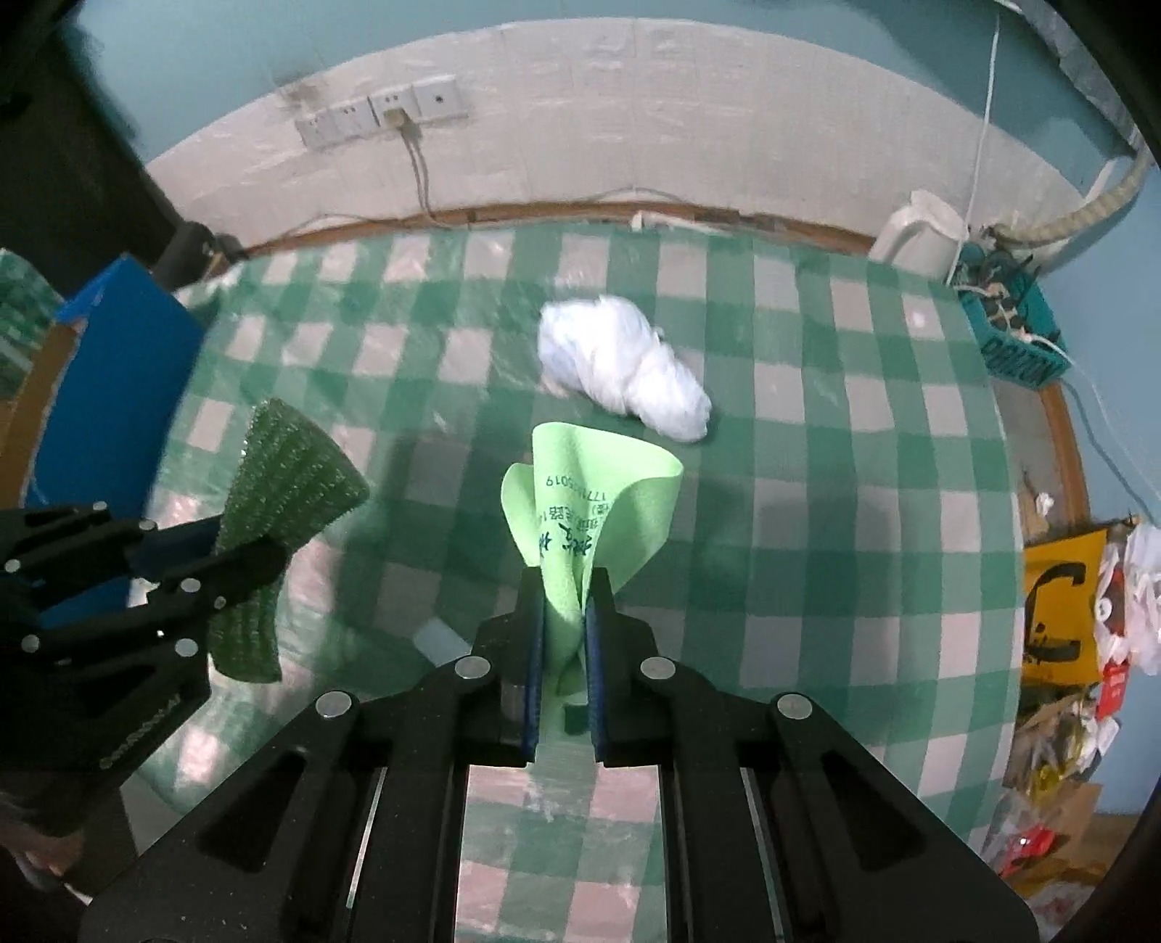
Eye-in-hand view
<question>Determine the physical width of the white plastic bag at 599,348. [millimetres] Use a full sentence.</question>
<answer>The real-world width of the white plastic bag at 599,348 is close to 45 mm.</answer>
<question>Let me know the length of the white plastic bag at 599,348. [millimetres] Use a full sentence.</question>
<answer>The estimated length of the white plastic bag at 599,348 is 93 mm.</answer>
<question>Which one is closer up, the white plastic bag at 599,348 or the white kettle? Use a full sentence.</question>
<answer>The nearer to the camera, of the white plastic bag at 599,348 and the white kettle, is the white plastic bag.</answer>
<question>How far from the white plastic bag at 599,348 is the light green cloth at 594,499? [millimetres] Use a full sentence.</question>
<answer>distance from the light green cloth at 594,499 to the white plastic bag at 599,348 is roughly 103 mm</answer>
